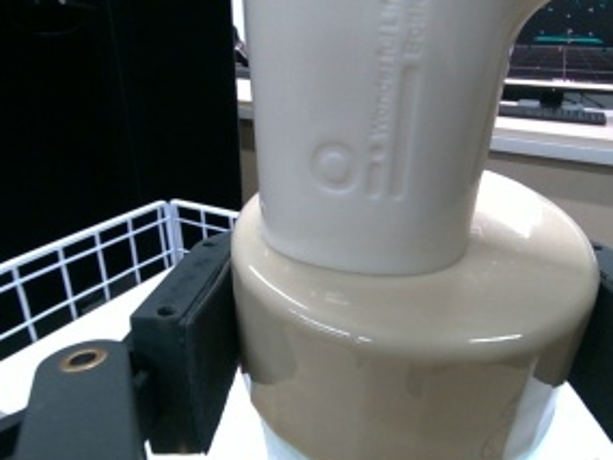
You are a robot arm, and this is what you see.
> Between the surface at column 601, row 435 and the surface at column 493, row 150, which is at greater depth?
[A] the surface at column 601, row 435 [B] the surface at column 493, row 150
[B]
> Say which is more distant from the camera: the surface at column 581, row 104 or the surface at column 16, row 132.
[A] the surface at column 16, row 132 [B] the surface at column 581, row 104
[B]
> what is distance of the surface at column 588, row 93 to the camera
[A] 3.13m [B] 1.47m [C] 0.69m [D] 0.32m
[B]
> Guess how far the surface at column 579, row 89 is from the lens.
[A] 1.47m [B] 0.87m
[A]
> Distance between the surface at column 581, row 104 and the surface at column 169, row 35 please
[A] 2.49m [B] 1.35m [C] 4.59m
[B]
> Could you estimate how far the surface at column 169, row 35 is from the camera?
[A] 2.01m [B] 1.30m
[B]
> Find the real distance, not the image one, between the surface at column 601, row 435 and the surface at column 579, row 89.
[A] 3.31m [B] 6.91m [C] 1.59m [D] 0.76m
[C]
